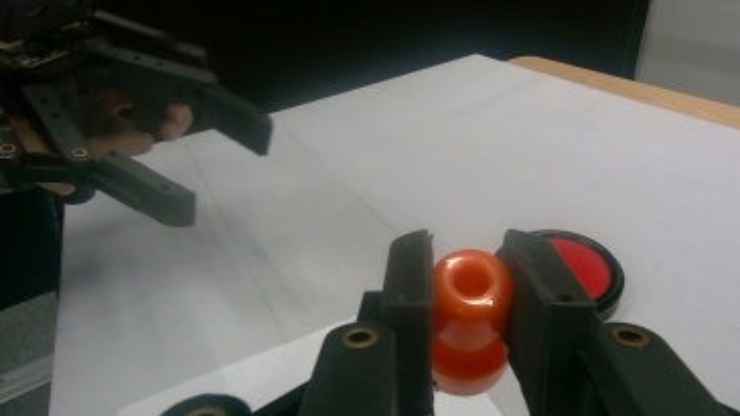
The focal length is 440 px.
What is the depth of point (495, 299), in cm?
9.1
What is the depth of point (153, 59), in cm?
22.5
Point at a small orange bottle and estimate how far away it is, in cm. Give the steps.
Position in the image: (469, 274)
Edges: (470, 395), (474, 251)
Span in pixels = √((474 − 470)² + (395 − 251)²) = 144 px
Real span ≈ 3.2 cm
Depth = focal length × real span ÷ span in pixels = 440 × 3.2 ÷ 144 = 9.8 cm
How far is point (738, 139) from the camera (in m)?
0.352
